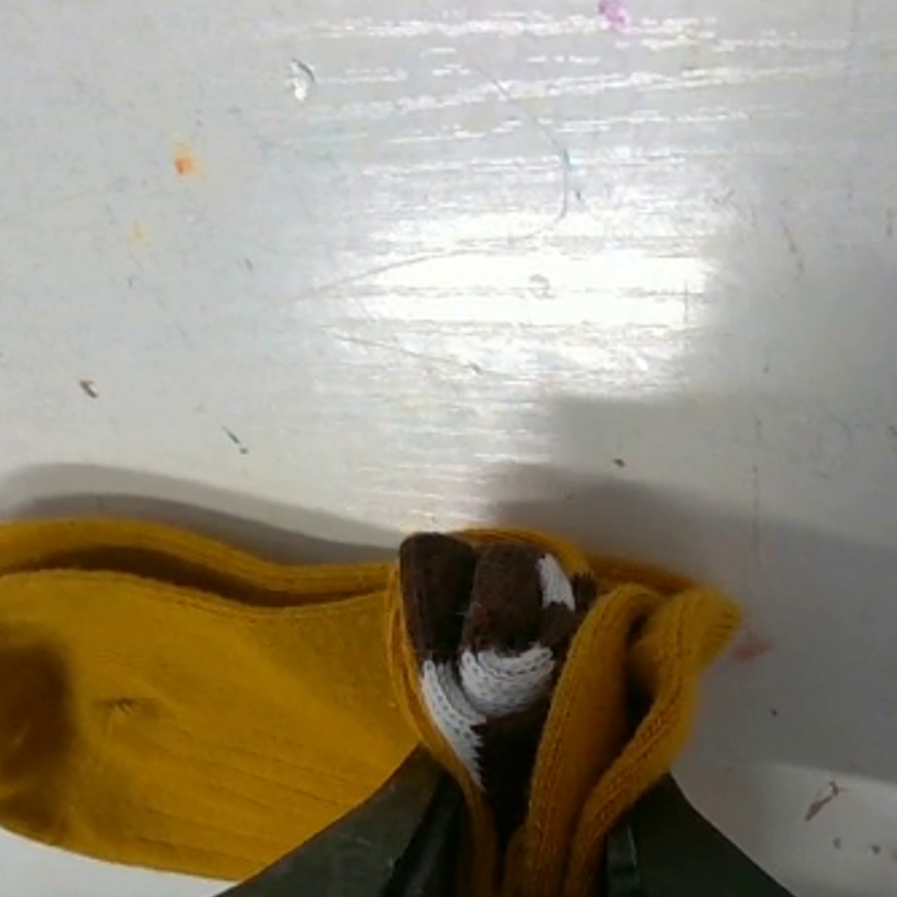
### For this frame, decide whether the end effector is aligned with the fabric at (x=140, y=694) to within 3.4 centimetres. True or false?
false

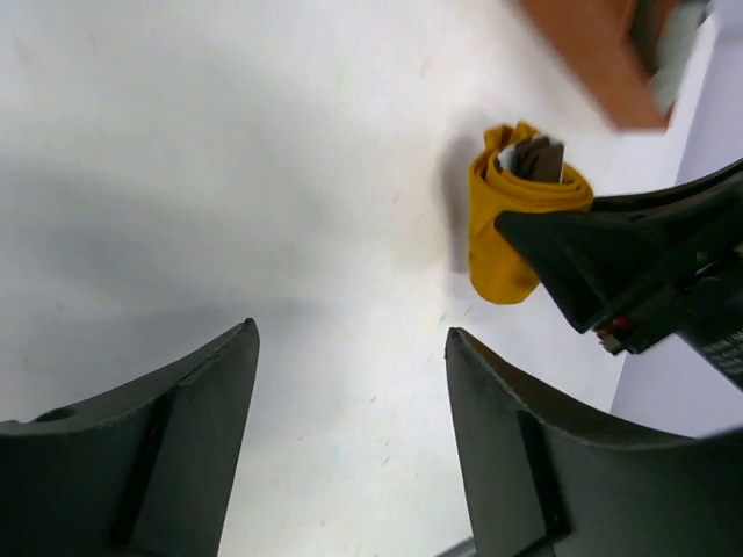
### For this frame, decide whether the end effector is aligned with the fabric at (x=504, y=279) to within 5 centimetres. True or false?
false

